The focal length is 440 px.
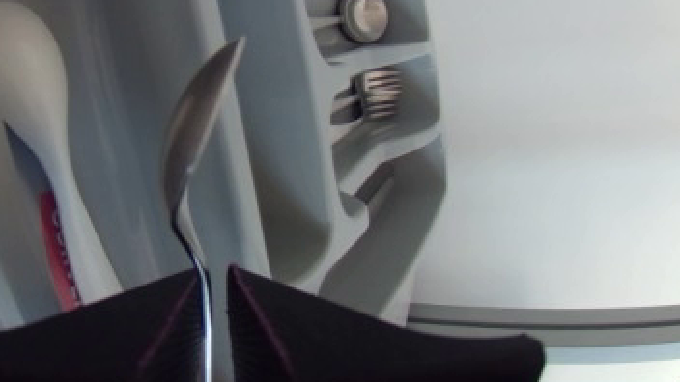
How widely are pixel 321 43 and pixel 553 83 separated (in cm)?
46.1

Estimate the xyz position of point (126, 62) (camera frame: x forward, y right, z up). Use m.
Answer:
(0.109, -0.059, 0.036)

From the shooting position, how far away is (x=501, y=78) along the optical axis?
23.95 inches

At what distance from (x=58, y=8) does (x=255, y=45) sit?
2.80 inches

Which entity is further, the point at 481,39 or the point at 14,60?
the point at 481,39

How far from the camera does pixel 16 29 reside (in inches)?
3.09

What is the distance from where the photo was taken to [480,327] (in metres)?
0.513

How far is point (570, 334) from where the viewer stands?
46.3 centimetres

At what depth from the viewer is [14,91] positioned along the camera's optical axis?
0.264ft

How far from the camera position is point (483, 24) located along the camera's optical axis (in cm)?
58.3

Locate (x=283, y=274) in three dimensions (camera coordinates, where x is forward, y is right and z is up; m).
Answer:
(0.151, -0.019, -0.029)

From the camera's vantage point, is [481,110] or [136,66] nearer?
[136,66]

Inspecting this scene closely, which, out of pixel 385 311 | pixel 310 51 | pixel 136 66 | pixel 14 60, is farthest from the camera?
pixel 385 311

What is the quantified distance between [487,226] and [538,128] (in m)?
0.184

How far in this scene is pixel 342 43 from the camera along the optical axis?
30.6 cm

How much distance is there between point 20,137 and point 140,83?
37mm

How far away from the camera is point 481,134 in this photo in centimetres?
65.4

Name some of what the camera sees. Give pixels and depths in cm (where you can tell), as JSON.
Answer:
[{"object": "white spoon", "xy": [31, 78], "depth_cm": 8.4}, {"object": "metal spoon", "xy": [196, 145]}]
